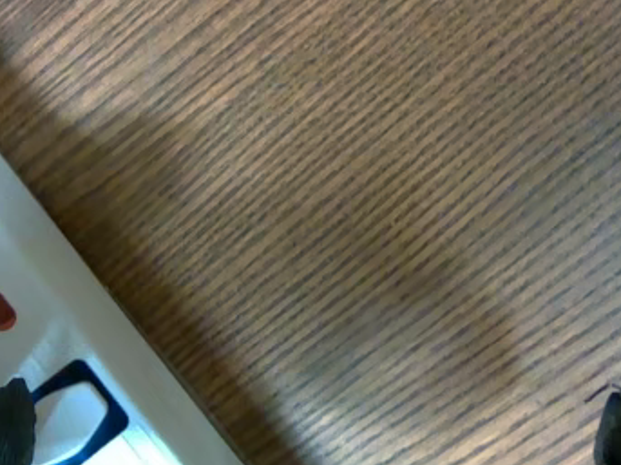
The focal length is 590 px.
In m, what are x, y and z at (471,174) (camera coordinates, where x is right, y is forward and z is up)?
(0.031, 0.112, 0.011)

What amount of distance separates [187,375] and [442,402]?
53 mm

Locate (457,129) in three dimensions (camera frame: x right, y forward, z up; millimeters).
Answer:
(28, 111, 20)

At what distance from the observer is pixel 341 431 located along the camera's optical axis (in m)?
0.122

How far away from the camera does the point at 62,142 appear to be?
12.2cm

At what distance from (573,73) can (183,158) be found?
7.7 centimetres

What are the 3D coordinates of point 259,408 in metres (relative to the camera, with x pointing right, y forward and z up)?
(-0.010, 0.124, -0.036)

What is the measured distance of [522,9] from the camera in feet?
0.347

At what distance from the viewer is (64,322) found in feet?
0.353

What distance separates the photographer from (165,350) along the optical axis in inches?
4.91

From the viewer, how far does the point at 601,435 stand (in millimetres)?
96

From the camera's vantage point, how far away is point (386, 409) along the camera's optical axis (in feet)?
0.395

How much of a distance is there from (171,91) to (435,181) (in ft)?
0.182

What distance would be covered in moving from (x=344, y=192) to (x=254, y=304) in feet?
0.097

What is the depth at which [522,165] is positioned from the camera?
0.110 meters

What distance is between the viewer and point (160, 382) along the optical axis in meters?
0.119

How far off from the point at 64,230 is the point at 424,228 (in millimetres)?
75

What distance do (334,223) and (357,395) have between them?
3.5 cm
